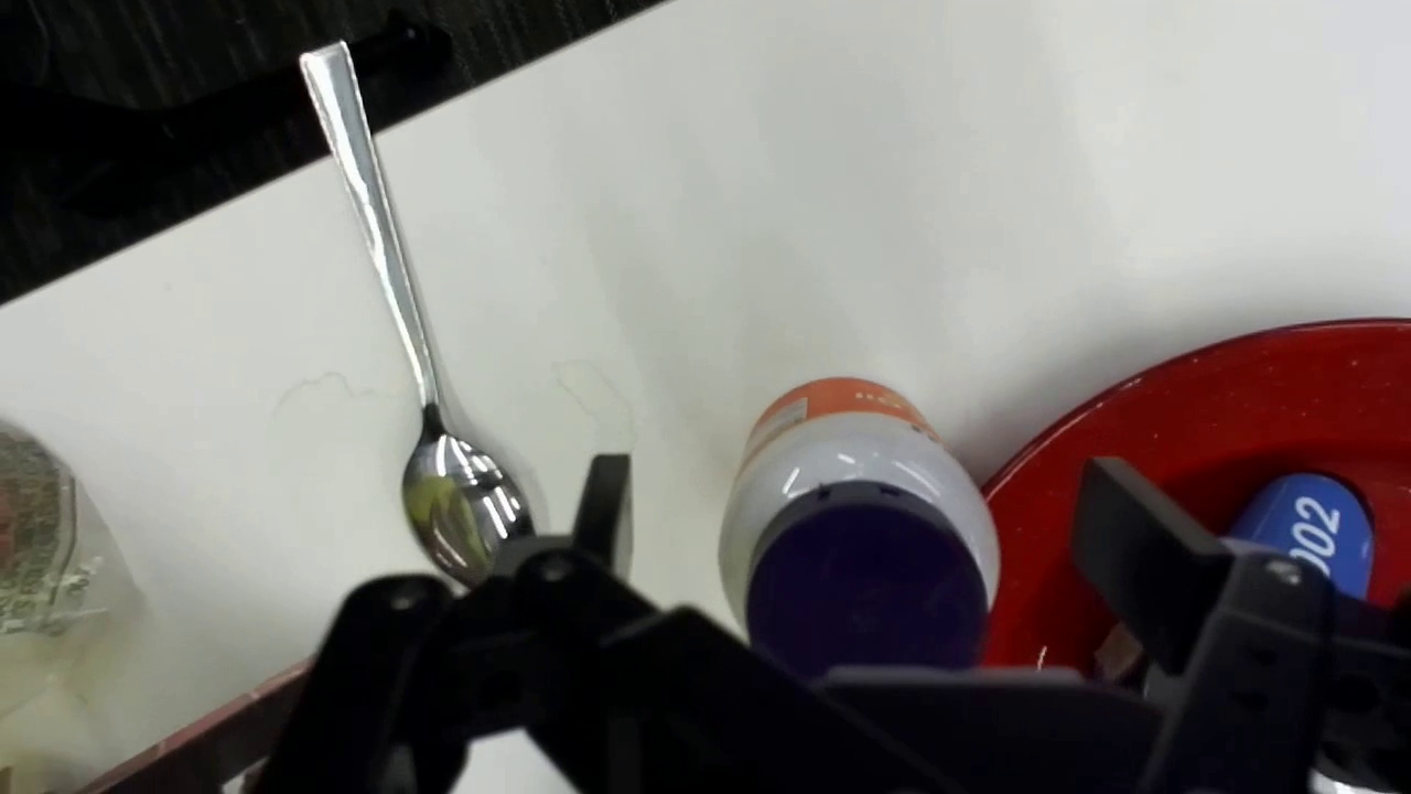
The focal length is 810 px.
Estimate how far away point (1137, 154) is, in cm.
24.2
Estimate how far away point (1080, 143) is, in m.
0.24
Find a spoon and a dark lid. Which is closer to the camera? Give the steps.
Spoon: pixel (463, 497), depth: about 27.9 cm
Dark lid: pixel (864, 597), depth: about 16.6 cm
Depths: 16.6 < 27.9
Closer to the camera: dark lid
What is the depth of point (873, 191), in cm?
25.3
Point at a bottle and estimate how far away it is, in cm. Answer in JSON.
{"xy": [860, 544], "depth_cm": 16.5}
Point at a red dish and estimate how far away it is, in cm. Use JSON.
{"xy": [1275, 404], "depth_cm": 23.1}
